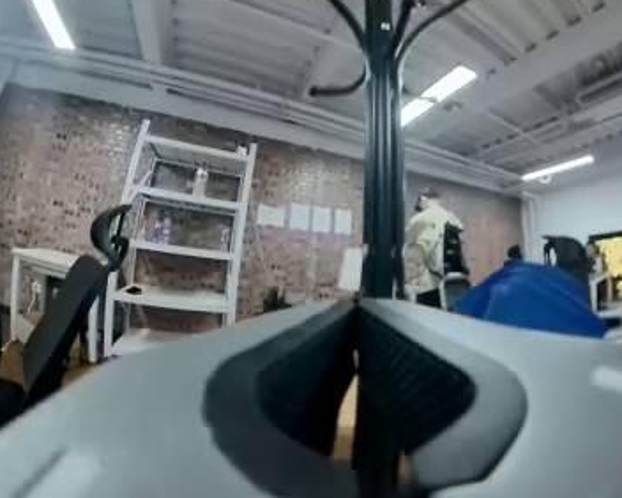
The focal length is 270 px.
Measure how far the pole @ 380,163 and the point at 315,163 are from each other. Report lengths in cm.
276 cm
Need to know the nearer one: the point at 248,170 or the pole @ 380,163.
The pole @ 380,163
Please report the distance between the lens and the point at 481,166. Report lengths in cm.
341 cm
